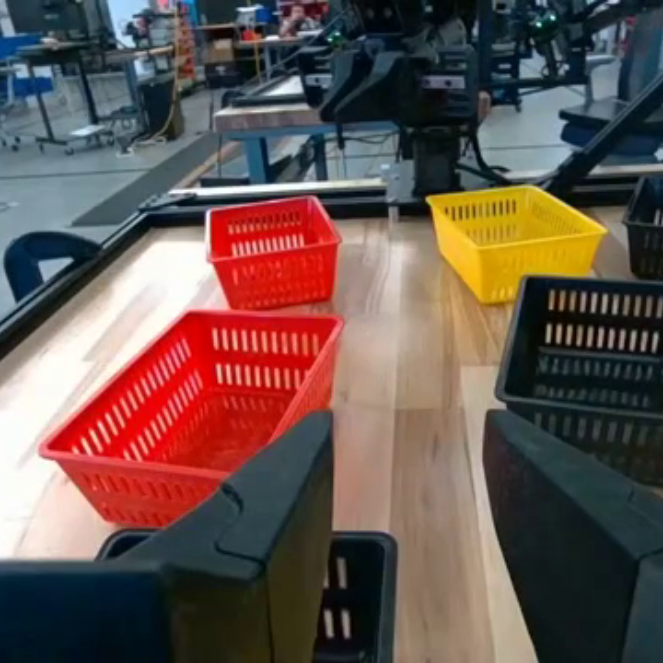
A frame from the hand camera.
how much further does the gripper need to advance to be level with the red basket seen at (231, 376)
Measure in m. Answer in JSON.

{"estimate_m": 0.28}

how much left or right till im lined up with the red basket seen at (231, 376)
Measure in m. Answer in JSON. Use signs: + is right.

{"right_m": -0.10}

